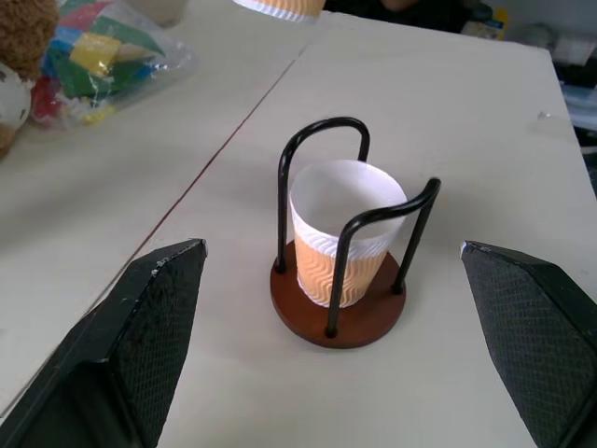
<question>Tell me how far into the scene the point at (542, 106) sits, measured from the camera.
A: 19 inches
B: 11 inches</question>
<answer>A</answer>
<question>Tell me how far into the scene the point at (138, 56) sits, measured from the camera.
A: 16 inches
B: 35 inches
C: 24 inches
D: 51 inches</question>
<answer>A</answer>
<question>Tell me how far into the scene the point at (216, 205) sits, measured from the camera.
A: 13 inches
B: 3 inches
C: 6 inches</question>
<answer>A</answer>
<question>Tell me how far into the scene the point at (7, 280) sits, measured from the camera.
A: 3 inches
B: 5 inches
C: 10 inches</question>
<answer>C</answer>
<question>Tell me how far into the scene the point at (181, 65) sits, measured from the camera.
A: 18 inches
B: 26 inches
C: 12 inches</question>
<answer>A</answer>
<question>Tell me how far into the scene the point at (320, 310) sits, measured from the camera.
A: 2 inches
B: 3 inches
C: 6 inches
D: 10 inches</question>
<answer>D</answer>
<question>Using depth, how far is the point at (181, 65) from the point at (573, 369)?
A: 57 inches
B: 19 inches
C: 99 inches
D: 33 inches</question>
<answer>B</answer>
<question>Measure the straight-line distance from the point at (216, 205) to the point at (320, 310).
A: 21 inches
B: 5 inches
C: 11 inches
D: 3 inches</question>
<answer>B</answer>
